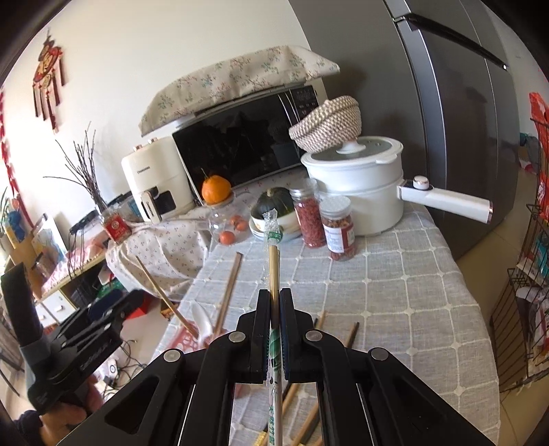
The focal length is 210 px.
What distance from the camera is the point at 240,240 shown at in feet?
1.96

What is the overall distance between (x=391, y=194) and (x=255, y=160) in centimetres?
40.2

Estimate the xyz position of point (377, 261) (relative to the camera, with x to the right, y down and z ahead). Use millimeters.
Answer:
(195, 40, 374)

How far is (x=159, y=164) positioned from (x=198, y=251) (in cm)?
33.3

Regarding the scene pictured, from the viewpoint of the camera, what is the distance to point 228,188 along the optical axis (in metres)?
0.53

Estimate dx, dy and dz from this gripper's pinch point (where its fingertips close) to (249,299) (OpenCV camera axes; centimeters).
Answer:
(-5.3, 7.8, 27.5)

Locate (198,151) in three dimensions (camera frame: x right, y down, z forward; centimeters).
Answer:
(-22.4, -26.2, 54.6)

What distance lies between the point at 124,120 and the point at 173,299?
32.82 inches

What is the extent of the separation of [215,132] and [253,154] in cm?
13.3

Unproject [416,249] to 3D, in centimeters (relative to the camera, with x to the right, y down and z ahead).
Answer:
(28.0, 1.7, 35.4)

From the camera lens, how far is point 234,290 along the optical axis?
43.6 centimetres

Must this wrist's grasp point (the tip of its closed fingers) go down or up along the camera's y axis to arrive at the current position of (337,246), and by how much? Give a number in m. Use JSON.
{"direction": "up", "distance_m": 0.027}

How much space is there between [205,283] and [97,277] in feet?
2.68

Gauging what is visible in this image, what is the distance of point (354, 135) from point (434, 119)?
22.9cm

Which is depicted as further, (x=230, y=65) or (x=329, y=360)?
(x=230, y=65)

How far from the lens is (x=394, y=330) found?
255mm

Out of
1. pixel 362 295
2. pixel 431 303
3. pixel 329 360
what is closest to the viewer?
pixel 329 360

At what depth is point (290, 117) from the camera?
0.54 meters

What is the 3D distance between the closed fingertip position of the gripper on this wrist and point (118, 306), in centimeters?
15.3

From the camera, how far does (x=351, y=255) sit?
0.41 m

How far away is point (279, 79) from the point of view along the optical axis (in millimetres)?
460

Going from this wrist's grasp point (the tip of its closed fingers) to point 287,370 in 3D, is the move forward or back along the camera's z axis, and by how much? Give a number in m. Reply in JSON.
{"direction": "back", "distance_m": 0.061}

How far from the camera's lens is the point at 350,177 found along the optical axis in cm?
35.8

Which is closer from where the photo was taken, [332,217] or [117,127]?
[332,217]

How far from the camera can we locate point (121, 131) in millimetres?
682

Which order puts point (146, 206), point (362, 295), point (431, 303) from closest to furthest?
point (431, 303) < point (362, 295) < point (146, 206)

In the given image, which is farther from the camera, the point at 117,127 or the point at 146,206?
the point at 117,127
